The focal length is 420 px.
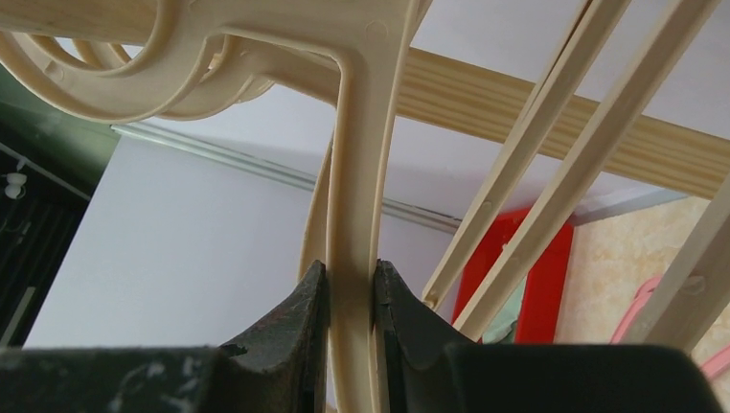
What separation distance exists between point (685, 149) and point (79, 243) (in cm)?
102.5

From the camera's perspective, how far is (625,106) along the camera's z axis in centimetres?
18.3

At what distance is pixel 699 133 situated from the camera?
0.30 meters

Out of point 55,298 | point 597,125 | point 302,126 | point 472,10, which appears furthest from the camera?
point 55,298

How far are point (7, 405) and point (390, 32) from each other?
0.331 feet

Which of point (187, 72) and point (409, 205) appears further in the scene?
point (409, 205)

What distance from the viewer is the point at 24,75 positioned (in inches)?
5.13

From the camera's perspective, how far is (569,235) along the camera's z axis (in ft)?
2.46

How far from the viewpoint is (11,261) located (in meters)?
2.62

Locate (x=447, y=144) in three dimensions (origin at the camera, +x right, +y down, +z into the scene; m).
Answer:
(0.137, -0.103, 0.685)

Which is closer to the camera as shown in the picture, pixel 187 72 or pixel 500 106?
pixel 187 72

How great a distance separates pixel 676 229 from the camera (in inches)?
21.24

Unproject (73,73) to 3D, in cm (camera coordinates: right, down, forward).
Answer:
(-9.1, -4.1, 12.8)

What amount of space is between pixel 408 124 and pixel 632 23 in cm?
33.8

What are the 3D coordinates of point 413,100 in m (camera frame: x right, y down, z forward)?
(0.034, -0.075, 0.292)

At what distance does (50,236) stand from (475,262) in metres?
2.92

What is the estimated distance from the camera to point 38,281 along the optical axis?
2637mm

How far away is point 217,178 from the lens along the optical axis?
37.50 inches

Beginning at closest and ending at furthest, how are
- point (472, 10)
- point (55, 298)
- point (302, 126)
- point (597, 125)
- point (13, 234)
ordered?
point (597, 125) < point (472, 10) < point (302, 126) < point (55, 298) < point (13, 234)

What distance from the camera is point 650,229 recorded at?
0.58m

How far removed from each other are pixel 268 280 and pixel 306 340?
34.76 inches

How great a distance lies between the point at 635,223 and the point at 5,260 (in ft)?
10.56

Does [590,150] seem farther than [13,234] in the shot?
No
